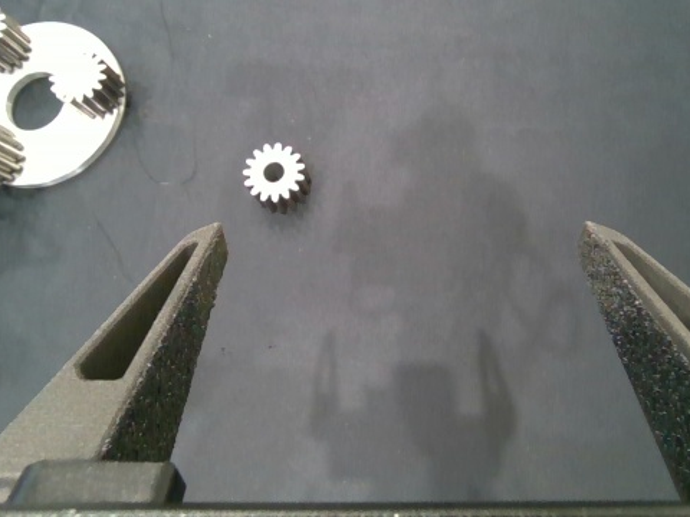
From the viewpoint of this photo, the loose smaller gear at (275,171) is 33cm away.
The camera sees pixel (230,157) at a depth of 35cm.
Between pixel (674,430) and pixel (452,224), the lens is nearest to pixel (674,430).
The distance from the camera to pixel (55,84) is 34cm.
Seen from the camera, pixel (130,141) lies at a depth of 36cm.
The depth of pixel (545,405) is 29cm.
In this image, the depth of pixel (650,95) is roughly 32cm.
